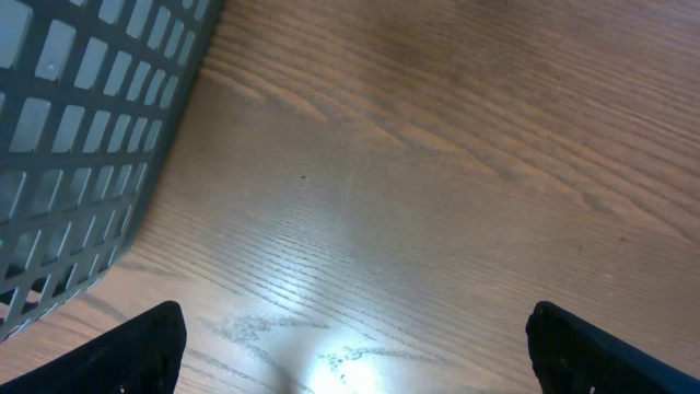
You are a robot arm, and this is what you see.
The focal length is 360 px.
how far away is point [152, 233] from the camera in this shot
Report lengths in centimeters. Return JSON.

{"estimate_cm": 33.7}

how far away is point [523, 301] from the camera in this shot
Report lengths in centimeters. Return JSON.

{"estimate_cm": 32.9}

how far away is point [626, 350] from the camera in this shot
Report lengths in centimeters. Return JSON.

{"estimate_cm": 6.7}

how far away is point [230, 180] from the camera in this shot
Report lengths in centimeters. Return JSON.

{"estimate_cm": 33.0}

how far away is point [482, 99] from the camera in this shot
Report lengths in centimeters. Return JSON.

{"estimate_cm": 31.5}

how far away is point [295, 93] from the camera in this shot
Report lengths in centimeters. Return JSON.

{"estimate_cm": 32.1}

